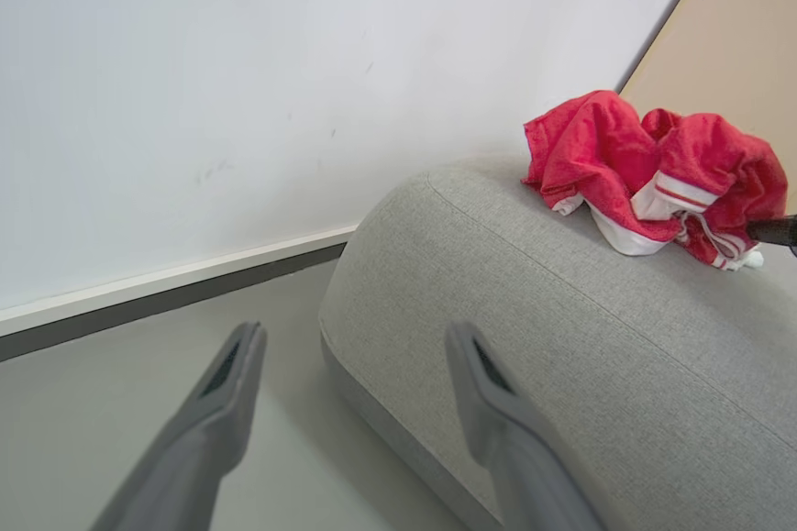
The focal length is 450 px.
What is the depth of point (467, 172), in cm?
44.8
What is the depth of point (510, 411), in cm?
7.7
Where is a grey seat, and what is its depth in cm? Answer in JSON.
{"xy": [708, 377], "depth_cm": 32.0}
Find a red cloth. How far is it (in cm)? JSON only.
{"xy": [704, 172], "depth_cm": 34.4}
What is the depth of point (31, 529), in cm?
37.8
